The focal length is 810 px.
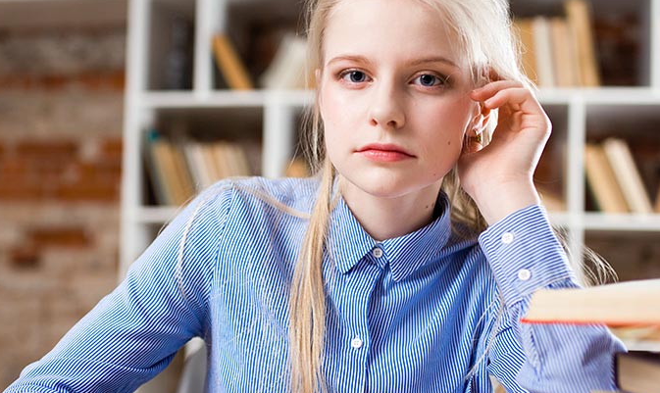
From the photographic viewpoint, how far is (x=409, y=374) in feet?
3.62

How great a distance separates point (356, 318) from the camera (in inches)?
43.9

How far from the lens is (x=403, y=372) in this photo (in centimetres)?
110

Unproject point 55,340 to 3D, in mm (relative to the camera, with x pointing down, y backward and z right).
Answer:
(577, -3212, -1100)

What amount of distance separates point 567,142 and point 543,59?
0.28 meters

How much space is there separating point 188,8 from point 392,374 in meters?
2.10

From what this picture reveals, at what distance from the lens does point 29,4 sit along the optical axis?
292cm

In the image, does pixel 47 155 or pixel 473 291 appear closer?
pixel 473 291

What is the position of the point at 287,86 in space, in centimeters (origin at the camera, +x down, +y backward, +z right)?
(-37, -272, -14)

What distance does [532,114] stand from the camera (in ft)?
3.84

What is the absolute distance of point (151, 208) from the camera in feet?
8.97

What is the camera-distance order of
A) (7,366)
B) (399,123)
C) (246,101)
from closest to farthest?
(399,123) < (246,101) < (7,366)

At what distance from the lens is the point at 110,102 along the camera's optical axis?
3239 millimetres

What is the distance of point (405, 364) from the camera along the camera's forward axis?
111 centimetres

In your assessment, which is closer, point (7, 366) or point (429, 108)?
point (429, 108)

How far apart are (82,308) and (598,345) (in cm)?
264

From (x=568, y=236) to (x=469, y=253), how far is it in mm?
1412

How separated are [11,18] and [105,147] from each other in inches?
24.0

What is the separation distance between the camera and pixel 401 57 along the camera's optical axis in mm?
1040

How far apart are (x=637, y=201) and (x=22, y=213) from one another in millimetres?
2312

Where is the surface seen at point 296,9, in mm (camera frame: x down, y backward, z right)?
(-682, -2964, -122)

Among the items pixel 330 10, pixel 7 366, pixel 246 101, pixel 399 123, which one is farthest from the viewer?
pixel 7 366

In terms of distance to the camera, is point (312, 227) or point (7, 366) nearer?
point (312, 227)
